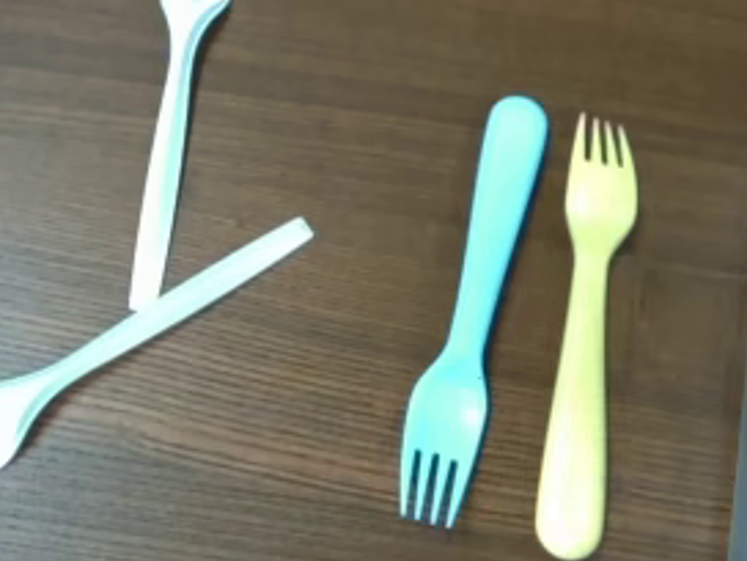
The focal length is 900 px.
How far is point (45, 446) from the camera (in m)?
0.284
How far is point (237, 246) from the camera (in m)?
0.311
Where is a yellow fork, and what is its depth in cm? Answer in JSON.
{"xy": [602, 171], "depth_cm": 32.4}
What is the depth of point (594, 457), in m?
0.293
